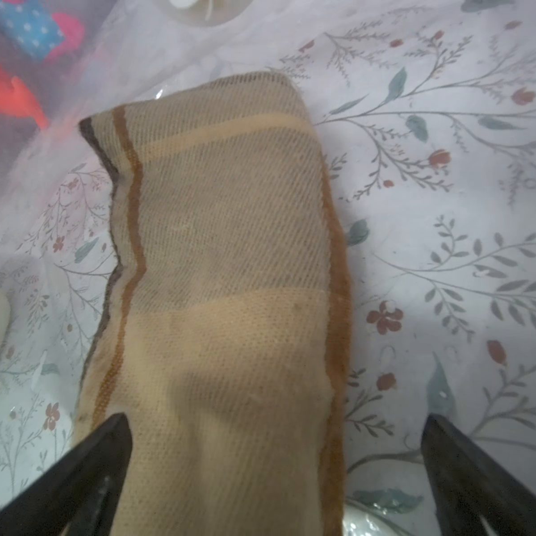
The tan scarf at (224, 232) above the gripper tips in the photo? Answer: Yes
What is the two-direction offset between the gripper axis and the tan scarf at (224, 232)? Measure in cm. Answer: Left by 2.7 cm; up by 3.5 cm
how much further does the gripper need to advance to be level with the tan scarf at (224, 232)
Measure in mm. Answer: Approximately 76 mm
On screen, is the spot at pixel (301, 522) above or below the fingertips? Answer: Below
